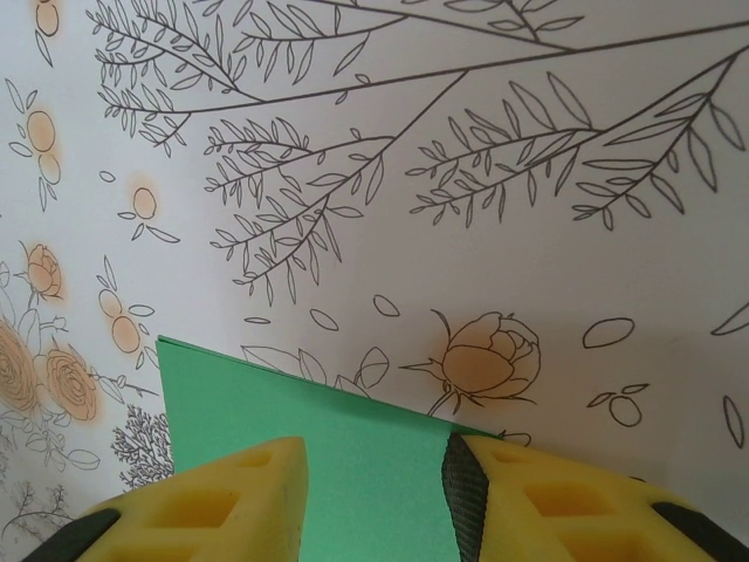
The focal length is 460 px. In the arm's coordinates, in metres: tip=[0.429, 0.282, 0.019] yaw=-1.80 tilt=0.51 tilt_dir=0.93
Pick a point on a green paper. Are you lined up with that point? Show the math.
Green paper: pixel (376, 502)
Where the gripper would land: (395, 440)
Error right in the picture ≈ -0.005 m
Error up in the picture ≈ -0.018 m
Picture right, in the arm's axes = (cos(yaw), sin(yaw)) = (cos(-1.80), sin(-1.80)) = (-0.227, -0.974)
Picture up, in the arm's axes = (-sin(yaw), cos(yaw)) = (0.974, -0.227)
Move = error right · picture right + error up · picture up = -0.005 · (-0.227, -0.974) + (-0.018) · (0.974, -0.227) = (-0.016, 0.009) m
Goal = tip + move = (0.429, 0.282) + (-0.016, 0.009) = (0.413, 0.291) m
Length of the move = √((-0.016)² + 0.009²) = 0.018 m
Lined up (within 0.02 m)? 0.018 < 0.02, so yes
